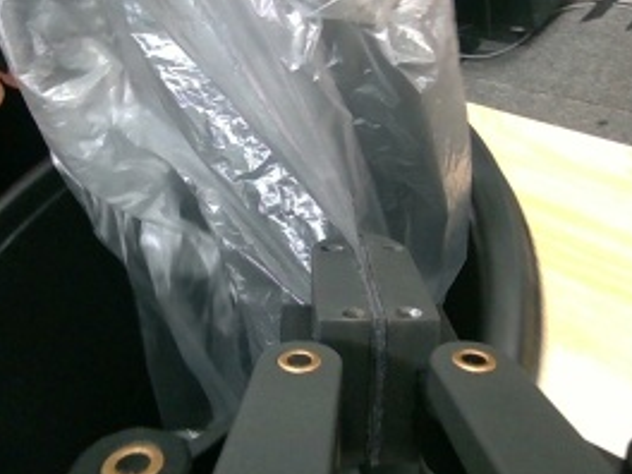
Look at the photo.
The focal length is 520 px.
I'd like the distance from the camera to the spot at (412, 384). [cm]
Approximately 8.3 cm.
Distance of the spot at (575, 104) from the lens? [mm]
Approximately 1385 mm.
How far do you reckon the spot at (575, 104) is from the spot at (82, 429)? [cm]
Approximately 145.3 cm.
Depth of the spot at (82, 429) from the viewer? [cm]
Approximately 26.7 cm.
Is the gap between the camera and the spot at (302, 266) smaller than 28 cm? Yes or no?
Yes.
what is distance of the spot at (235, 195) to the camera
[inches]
Approximately 5.4 in.
